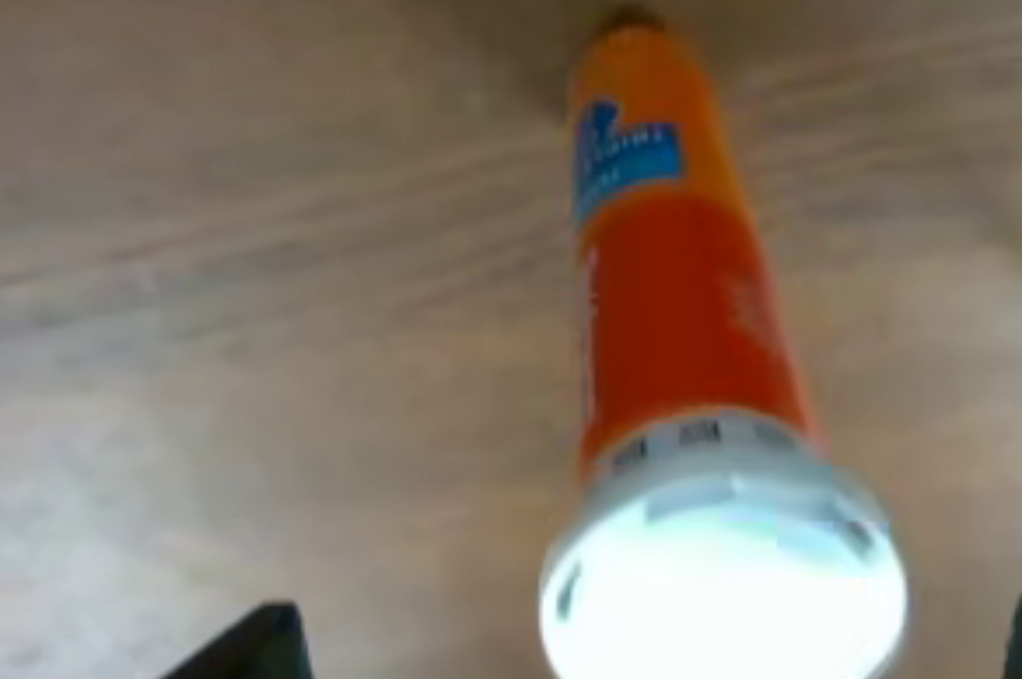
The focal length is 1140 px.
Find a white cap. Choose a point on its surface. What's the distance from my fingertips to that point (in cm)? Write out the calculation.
Where the fingertips would meet: at (659, 661), depth: about 9.5 cm
White cap: at (722, 575), depth: about 10.8 cm
Forward = object depth - fingertip depth = 10.8 - 9.5 = 1.3 cm
Right of the fingertips: about 0.6 cm
Down from the fingertips: about -0.4 cm
Total distance = sqrt(forward^2 + right^2 + down^2) = sqrt(1.3^2 + 0.6^2 + (-0.4)^2) = 1.5 cm
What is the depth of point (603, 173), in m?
0.174
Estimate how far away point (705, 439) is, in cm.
11.2
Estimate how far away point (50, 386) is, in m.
0.251
